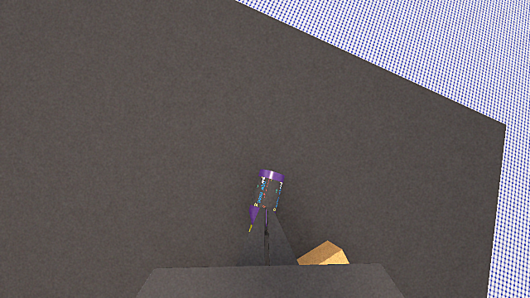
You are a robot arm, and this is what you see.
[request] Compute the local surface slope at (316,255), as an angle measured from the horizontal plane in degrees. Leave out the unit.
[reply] 90
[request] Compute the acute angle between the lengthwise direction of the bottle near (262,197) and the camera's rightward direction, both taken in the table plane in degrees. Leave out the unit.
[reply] 75
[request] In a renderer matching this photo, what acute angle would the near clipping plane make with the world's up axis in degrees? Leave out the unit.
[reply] 77
